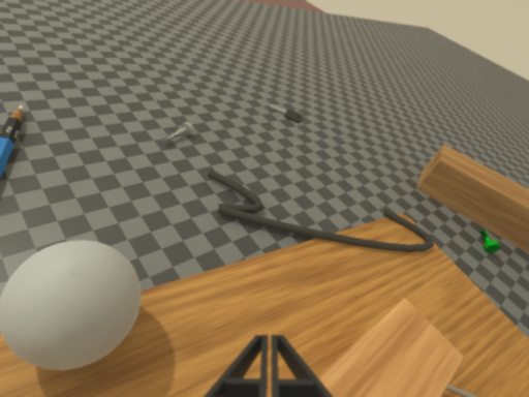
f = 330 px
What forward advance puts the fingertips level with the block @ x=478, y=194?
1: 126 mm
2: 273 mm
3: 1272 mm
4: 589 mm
2

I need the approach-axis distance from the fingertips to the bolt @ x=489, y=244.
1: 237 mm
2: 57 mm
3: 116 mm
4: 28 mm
1

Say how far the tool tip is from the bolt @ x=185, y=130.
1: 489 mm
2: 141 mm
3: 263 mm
3

